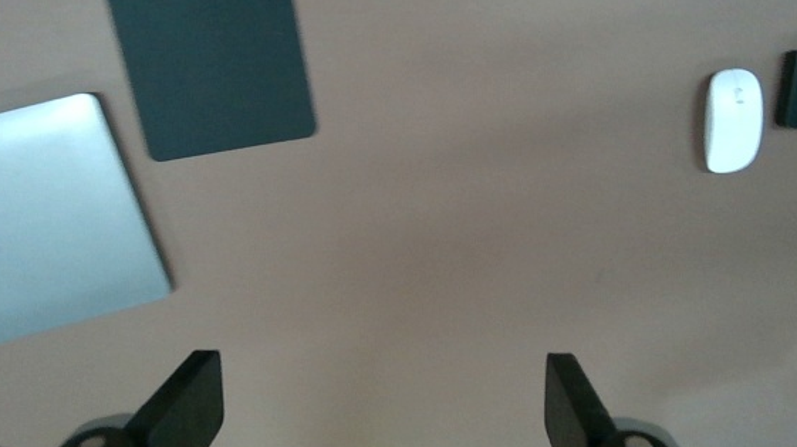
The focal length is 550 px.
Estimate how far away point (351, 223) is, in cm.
57.1
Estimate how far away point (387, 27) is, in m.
0.528
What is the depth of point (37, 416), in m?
0.573
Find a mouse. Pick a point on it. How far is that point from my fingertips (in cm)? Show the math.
Where the fingertips would meet: at (383, 381), depth ≈ 16.4 cm
Mouse: at (733, 124), depth ≈ 57.9 cm
Forward = object depth - fingertip depth = 57.9 - 16.4 = 41.5 cm
Right of the fingertips ≈ 34.5 cm
Down from the fingertips ≈ -11.5 cm
Distance = √(forward² + right² + down²) = √(41.5² + 34.5² + (-11.5)²) = 55.2 cm
